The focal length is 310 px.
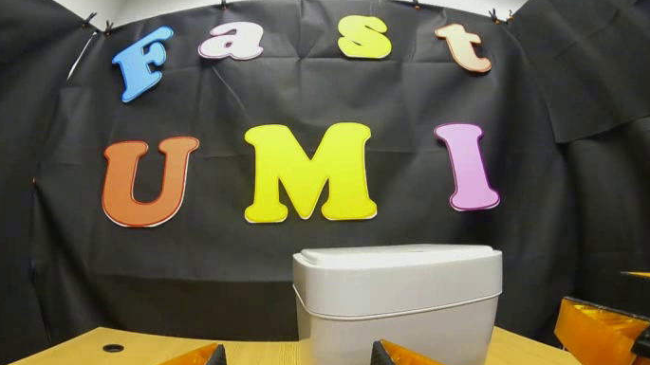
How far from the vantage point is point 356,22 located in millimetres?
950

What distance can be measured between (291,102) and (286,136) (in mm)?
131

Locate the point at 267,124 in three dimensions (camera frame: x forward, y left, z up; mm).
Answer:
(799, 154, 181)

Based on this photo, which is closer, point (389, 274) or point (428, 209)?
point (389, 274)

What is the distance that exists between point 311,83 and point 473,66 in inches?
22.55

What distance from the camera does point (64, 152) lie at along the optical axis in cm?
64.5

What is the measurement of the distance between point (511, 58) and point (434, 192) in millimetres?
679

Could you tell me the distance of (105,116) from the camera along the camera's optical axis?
2.433 feet

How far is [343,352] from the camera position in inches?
7.19

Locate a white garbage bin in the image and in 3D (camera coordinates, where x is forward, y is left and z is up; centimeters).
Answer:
[400, 307], at (18.8, -5.4, -9.6)

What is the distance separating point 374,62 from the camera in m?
0.88

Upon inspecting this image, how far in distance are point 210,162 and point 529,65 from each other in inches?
43.71

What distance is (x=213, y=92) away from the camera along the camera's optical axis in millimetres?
812

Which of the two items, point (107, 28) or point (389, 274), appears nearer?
point (389, 274)

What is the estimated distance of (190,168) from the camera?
0.73m

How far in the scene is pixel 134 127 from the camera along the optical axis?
0.76 m

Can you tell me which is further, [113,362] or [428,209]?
[428,209]

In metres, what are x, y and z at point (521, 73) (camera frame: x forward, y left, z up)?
(0.832, -0.680, 0.456)
